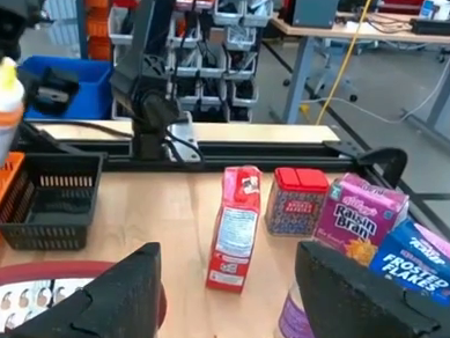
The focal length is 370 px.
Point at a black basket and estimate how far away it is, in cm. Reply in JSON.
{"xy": [56, 197], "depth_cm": 56.1}
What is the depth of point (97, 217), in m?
0.525
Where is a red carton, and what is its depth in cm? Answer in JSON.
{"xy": [233, 228], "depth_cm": 37.4}
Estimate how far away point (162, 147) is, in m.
0.611
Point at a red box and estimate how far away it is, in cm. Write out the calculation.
Position in the image: (296, 200)
Edges: (289, 236), (303, 168)
Size in pixels = √((303 - 289)² + (236 - 168)²) = 69 px
True size ≈ 9.7 cm
Distance = focal length × true size / size in pixels = 370 × 9.7 / 69 = 52.0 cm
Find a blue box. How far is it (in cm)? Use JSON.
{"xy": [427, 270], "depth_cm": 33.0}
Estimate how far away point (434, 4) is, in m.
2.320
